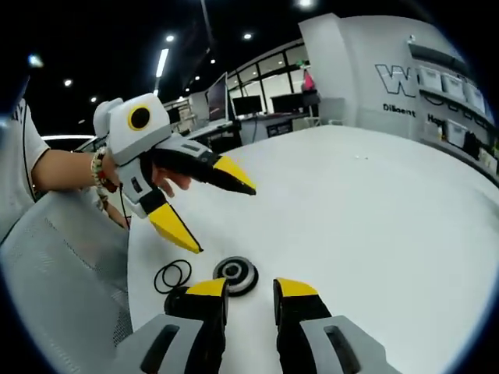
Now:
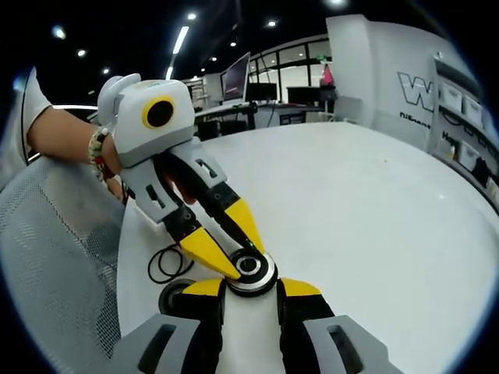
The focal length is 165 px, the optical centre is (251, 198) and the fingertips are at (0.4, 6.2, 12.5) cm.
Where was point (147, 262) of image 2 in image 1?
[153, 277]
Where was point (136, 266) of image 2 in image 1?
[144, 281]
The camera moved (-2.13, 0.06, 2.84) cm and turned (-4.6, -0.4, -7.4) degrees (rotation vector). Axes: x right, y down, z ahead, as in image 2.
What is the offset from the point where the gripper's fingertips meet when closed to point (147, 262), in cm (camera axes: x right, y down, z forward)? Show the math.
Match in image 1: (153, 277)
Lens distortion: too large to triangulate
Estimated depth ≈ 14.7 cm
Right of the camera ≈ -11.5 cm
Down from the camera ≈ 7.1 cm
From the fingertips = (right, down, depth) − fingertips = (-11.5, 7.1, 14.7) − (0.4, 6.2, 12.5) = (-11.9, 0.9, 2.2) cm
Between the fingers? no
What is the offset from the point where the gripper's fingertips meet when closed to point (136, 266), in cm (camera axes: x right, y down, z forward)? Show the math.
Match in image 1: (144, 281)
Lens distortion: too large to triangulate
Estimated depth ≈ 14.1 cm
Right of the camera ≈ -12.9 cm
Down from the camera ≈ 7.6 cm
From the fingertips = (right, down, depth) − fingertips = (-12.9, 7.6, 14.1) − (0.4, 6.2, 12.5) = (-13.3, 1.4, 1.6) cm
Between the fingers? no
